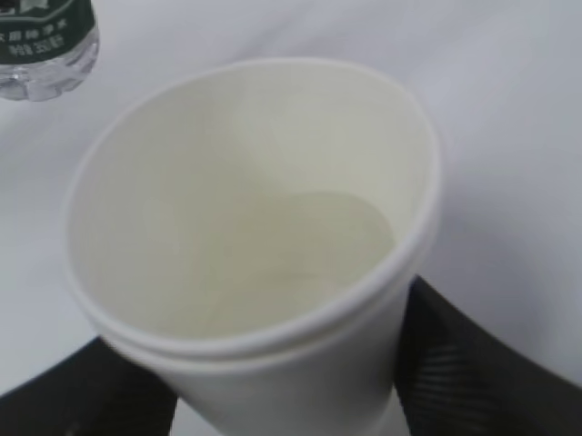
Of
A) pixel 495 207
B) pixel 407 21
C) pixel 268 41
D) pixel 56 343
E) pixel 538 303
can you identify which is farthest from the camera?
pixel 268 41

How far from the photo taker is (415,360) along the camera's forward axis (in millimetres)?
100

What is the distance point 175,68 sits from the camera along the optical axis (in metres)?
0.38

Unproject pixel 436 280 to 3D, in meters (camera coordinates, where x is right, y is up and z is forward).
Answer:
(0.054, -0.030, 0.170)

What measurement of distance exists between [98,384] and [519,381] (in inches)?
2.66

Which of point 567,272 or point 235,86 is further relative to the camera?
point 567,272

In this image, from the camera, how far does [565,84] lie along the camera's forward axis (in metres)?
0.21

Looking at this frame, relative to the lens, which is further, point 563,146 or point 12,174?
point 12,174

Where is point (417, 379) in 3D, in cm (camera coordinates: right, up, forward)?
(2.8, -3.9, 9.9)

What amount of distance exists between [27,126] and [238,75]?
379 millimetres

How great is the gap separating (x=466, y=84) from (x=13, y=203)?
0.31 metres

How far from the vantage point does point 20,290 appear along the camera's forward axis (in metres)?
0.25

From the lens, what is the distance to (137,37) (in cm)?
45.4

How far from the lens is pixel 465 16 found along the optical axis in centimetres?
27.5

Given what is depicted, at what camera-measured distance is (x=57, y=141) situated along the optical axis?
14.40 inches

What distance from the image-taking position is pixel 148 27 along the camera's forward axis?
461 mm

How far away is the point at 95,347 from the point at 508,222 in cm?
15.3
